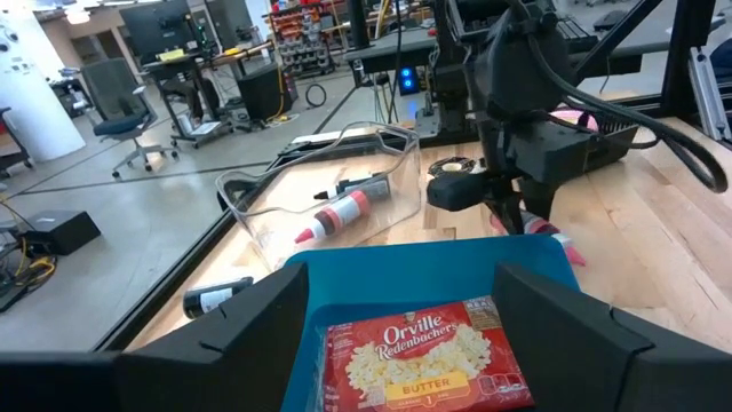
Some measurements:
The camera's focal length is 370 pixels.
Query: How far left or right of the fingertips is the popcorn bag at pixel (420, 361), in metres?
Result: 0.030 m to the right
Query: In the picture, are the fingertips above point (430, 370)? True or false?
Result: True
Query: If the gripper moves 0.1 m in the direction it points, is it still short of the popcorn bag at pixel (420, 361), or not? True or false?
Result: True
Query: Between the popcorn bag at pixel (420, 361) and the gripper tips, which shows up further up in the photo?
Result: The gripper tips
